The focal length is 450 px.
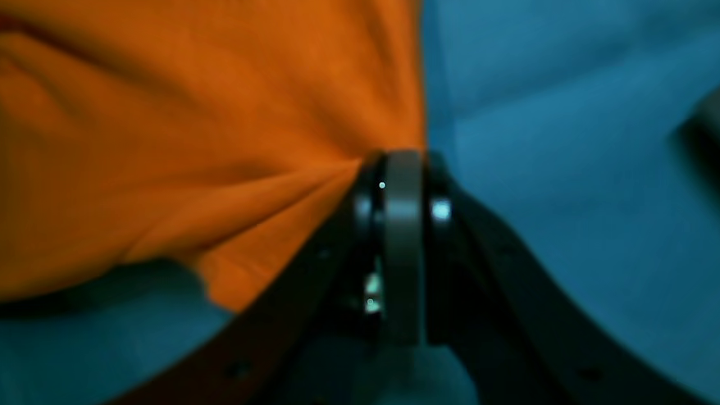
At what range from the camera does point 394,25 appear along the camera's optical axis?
0.148 meters

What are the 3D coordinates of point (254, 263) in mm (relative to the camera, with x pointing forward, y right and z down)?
(164, -36, 22)

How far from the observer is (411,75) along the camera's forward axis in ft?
0.481

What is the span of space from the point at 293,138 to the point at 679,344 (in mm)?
138

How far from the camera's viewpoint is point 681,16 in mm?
117

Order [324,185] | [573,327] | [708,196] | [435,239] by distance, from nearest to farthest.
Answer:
[573,327], [435,239], [708,196], [324,185]

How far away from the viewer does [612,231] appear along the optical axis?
0.418ft

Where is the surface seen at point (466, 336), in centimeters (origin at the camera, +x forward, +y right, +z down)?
(8.8, 2.1, 2.7)

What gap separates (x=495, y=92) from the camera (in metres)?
0.148

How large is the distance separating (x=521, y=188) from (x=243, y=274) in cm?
10.2

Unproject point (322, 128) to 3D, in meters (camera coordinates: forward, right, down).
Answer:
(0.158, -0.012, -0.025)

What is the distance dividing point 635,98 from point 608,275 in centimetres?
5.3

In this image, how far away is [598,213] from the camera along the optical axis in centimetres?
13.0

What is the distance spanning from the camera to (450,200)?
94mm

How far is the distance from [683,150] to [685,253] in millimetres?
29

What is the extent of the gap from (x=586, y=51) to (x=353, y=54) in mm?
76

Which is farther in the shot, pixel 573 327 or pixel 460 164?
pixel 460 164

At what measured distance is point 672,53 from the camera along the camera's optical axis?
0.390ft

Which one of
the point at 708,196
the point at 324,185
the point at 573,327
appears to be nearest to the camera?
the point at 573,327

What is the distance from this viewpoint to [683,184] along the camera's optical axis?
11.7 cm

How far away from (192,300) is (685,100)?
0.211m

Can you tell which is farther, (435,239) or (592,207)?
(592,207)

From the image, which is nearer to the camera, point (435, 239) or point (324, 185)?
point (435, 239)
